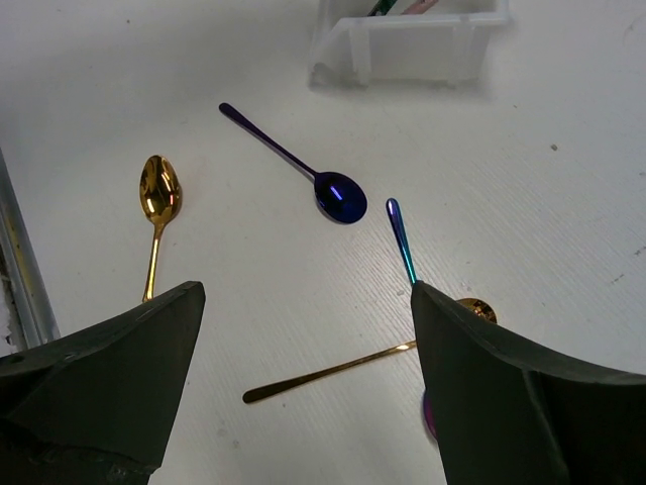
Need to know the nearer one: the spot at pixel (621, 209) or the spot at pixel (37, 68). The spot at pixel (621, 209).
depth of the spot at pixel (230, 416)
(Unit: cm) 32cm.
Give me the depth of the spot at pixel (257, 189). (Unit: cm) 39cm.
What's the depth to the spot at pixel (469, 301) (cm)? 30cm.
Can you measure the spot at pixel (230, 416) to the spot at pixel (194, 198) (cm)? 21cm.
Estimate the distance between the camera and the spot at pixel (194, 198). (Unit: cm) 40cm.
